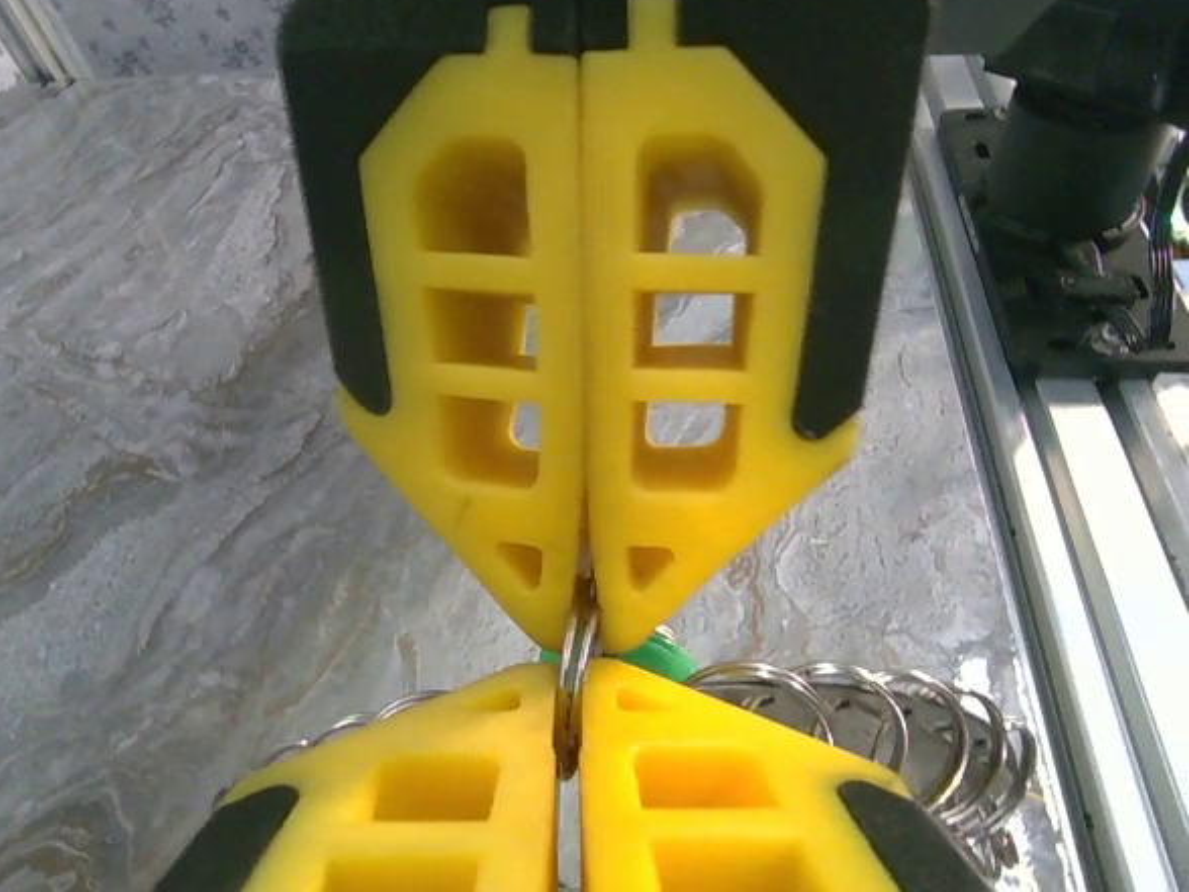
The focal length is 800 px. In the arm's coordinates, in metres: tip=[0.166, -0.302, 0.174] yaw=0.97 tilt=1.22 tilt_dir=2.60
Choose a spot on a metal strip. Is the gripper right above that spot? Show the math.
Metal strip: at (1119, 846)
Spot straight below the gripper: (563, 706)
Gap right in the image: about 0.126 m
Gap up in the image: about 0.025 m, after correcting for the viewing angle (in raw pixels, the point is below the landing spot)
Image right, in the arm's axes = (cos(yaw), sin(yaw)) = (cos(0.97), sin(0.97)) = (0.565, 0.825)
Image up, in the arm's axes = (-sin(yaw), cos(yaw)) = (-0.825, 0.565)
Move = gap right * image right + gap up * image up = 0.126 * (0.565, 0.825) + 0.025 * (-0.825, 0.565) = (0.051, 0.118) m
Goal = tip + move = (0.166, -0.302) + (0.051, 0.118) = (0.217, -0.184) m
Length of the move = sqrt(0.051^2 + 0.118^2) = 0.129 m
Lined up (within 0.02 m)? 0.129 >= 0.02, so no
